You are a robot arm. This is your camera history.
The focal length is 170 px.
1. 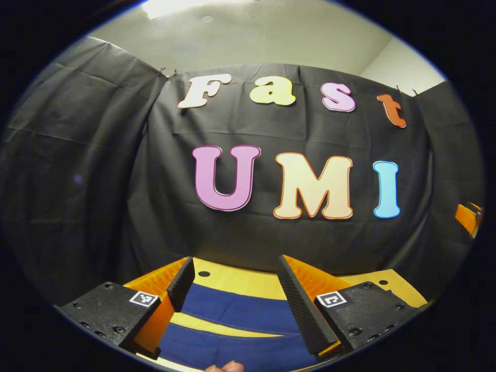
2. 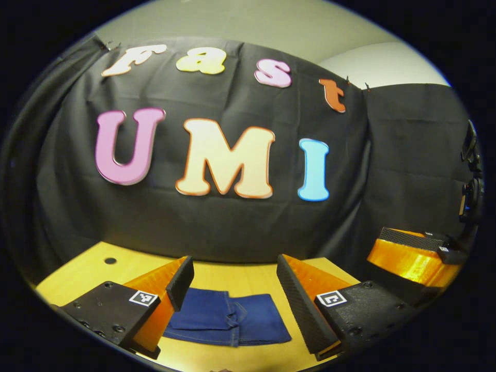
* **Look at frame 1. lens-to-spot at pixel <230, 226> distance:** 655 mm.
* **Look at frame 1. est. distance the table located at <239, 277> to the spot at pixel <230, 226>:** 275 mm.
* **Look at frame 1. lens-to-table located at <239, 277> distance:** 633 mm.
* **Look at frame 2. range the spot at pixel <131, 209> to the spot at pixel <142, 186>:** 116 mm.
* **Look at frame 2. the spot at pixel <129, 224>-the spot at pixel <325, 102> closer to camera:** The spot at pixel <129, 224>.
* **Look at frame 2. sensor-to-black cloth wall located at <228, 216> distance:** 562 mm.
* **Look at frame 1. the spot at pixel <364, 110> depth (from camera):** 553 mm.
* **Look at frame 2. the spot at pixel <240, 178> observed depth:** 565 mm.
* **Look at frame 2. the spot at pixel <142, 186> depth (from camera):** 481 mm.
